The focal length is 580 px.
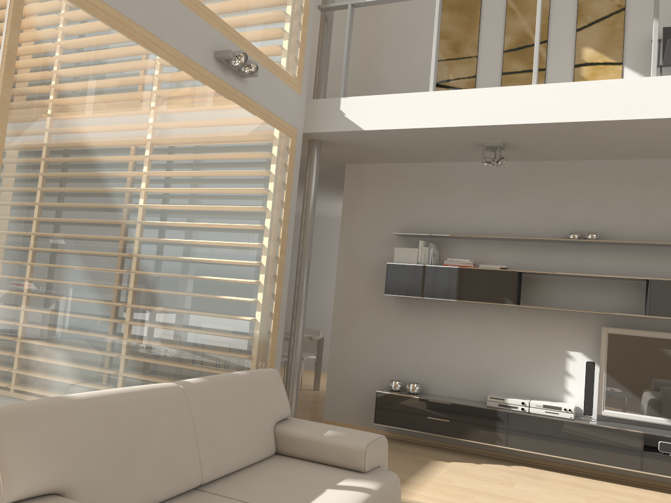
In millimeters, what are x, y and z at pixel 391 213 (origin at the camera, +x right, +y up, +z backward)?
(566, 381, -5871)

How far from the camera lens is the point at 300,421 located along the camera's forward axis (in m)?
3.22

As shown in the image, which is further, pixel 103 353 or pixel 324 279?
pixel 324 279

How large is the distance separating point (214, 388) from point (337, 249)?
7.60 metres

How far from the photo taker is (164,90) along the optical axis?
349 centimetres

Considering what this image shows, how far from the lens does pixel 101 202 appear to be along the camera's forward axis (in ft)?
10.1

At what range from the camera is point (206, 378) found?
273cm

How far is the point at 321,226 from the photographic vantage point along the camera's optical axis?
34.2 ft

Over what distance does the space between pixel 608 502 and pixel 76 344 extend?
147 inches

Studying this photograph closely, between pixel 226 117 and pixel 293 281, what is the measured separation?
6.62 meters

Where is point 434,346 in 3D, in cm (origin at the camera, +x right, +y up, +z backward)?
(94, -91, -554)

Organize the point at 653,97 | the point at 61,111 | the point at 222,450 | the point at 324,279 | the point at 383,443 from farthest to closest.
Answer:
the point at 324,279, the point at 653,97, the point at 383,443, the point at 61,111, the point at 222,450

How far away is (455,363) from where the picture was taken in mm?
5447

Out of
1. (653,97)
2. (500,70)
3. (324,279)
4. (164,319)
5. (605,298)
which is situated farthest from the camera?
(324,279)

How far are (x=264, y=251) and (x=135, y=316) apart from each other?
1449 mm

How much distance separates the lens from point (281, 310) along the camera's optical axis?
16.1 ft

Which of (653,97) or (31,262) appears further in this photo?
(653,97)

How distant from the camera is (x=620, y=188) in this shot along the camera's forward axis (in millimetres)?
5043

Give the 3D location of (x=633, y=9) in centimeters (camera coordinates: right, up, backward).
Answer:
(265, 215, -516)

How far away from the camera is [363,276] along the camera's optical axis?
19.4 feet

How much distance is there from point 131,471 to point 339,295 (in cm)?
399

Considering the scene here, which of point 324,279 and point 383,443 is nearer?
point 383,443

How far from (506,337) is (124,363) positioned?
340 cm
